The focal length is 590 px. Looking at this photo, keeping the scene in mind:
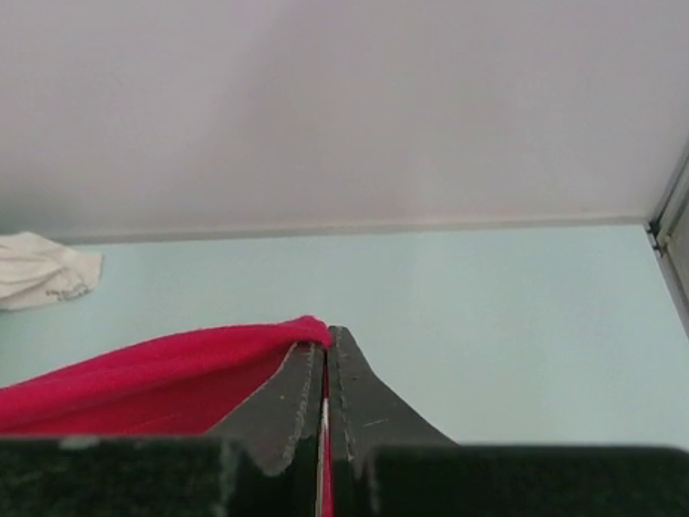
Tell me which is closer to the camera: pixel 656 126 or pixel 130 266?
pixel 656 126

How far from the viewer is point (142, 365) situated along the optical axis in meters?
0.159

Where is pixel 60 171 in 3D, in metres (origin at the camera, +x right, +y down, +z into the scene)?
(-0.394, -0.121, 0.801)

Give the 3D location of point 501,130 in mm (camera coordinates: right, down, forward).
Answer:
(193, -157, 728)

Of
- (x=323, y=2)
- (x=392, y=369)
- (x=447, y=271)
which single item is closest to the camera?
(x=323, y=2)

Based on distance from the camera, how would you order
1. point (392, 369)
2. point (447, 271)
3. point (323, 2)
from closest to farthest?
point (323, 2) → point (392, 369) → point (447, 271)

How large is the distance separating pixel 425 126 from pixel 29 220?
61.0cm

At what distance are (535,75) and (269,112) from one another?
1.028ft

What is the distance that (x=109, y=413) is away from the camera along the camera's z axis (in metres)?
0.162

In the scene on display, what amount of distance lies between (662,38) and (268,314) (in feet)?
1.821

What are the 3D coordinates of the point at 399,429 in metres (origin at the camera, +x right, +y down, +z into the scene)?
(0.008, 0.024, 0.081)

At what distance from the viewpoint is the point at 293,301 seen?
780mm

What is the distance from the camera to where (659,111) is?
69.9 cm

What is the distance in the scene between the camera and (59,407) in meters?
0.161

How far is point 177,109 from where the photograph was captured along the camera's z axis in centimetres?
71.8

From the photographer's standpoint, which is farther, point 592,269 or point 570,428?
point 592,269

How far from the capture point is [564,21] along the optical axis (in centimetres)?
62.0

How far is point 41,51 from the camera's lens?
662 millimetres

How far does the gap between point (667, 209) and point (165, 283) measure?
702mm

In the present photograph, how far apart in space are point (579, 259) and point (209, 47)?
1.764ft

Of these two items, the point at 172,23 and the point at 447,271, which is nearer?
the point at 172,23

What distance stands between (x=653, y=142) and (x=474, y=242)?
253mm

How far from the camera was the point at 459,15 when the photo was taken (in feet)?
2.028
